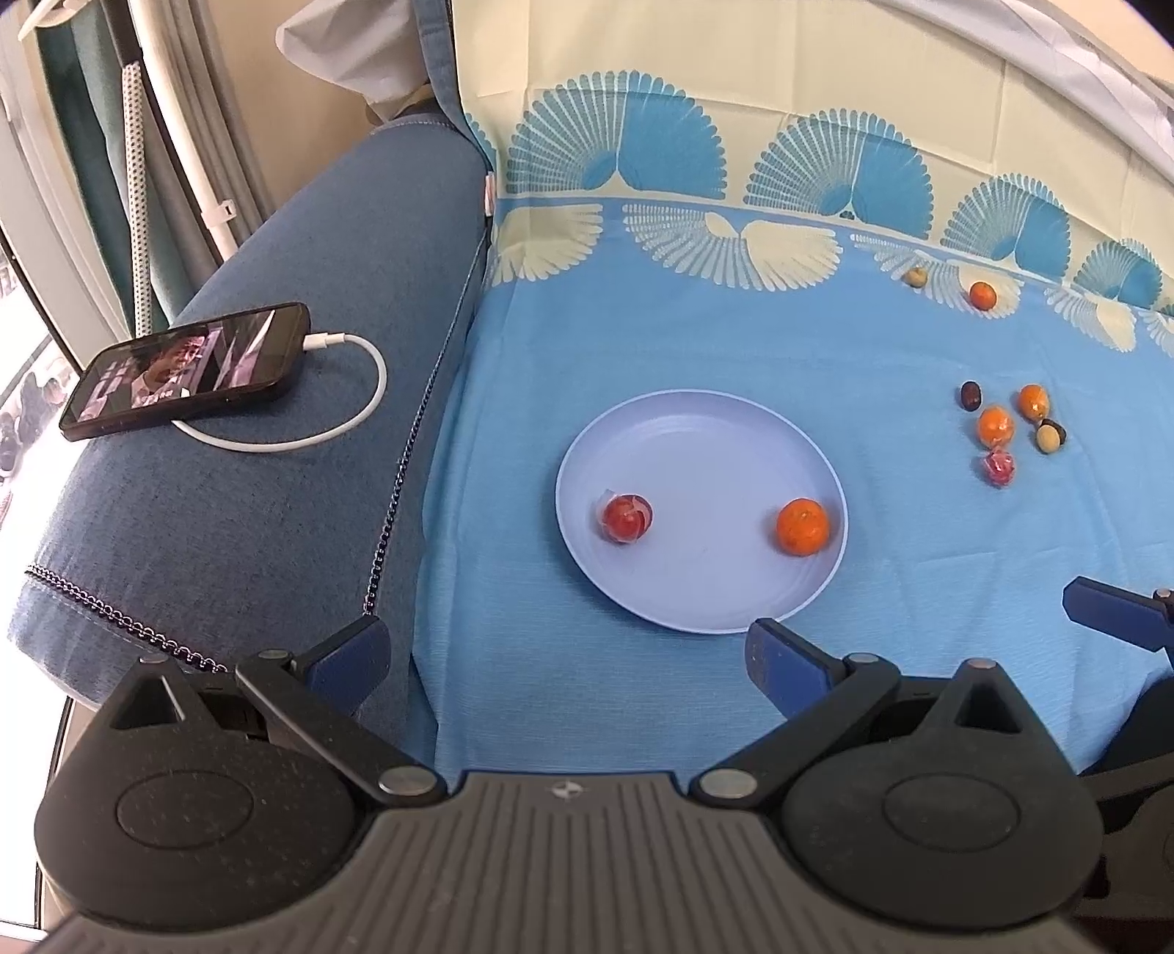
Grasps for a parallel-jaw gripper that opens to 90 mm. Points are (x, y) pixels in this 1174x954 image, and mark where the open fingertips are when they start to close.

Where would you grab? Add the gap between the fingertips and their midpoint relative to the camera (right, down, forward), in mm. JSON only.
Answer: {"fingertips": [[588, 525], [665, 530]], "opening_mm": 51, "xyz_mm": [36, 25, 361]}

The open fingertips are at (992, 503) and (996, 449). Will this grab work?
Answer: No

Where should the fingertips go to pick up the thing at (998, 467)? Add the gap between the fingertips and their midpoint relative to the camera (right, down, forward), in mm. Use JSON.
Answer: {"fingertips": [[963, 456], [1024, 493]], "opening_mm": 71, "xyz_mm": [366, -12, 368]}

